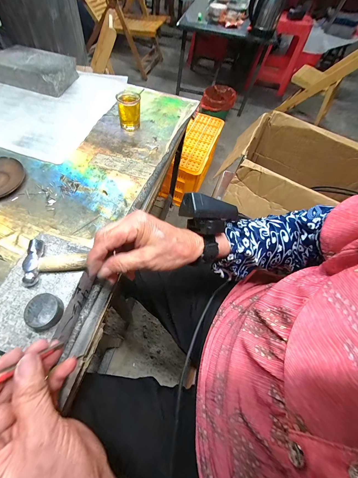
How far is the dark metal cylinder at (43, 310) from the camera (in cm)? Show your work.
Edge pixels: (23, 312), (63, 312)
Actual size ≈ 4.9 cm
Size in pixels = 63 - 23 = 40 px
Focal length ≈ 200 px
Distance = focal length · actual size / size in pixels = 200 · 4.9 / 40 = 24.5 cm
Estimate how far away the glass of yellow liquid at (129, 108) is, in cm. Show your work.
Edge pixels: (127, 90), (133, 131)
Actual size ≈ 11.1 cm
Size in pixels = √((133 - 127)² + (131 - 90)²) = 41 px
Distance = focal length · actual size / size in pixels = 200 · 11.1 / 41 = 54.1 cm
